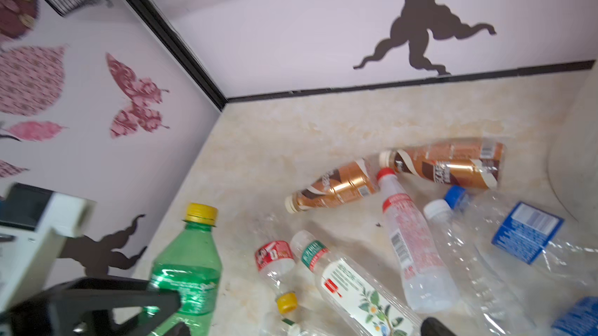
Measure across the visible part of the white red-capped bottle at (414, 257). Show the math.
Real size: about 19.7 cm
Edge pixels: (377, 176), (439, 310)
Size in the image = sqrt((439 - 377)^2 + (310 - 176)^2) = 148 px
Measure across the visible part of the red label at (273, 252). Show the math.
Real size: about 5.7 cm
Edge pixels: (255, 259), (289, 247)
Size in the image = sqrt((289 - 255)^2 + (259 - 247)^2) = 36 px
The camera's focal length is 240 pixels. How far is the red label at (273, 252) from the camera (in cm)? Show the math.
Distance from the camera = focal length * real size / size in the image = 240 * 5.7 / 36 = 38.0 cm
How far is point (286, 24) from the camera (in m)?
0.517
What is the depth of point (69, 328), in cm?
16.4
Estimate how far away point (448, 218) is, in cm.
31.6
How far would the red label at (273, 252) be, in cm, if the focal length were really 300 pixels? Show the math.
Distance from the camera = focal length * real size / size in the image = 300 * 5.7 / 36 = 47.5 cm
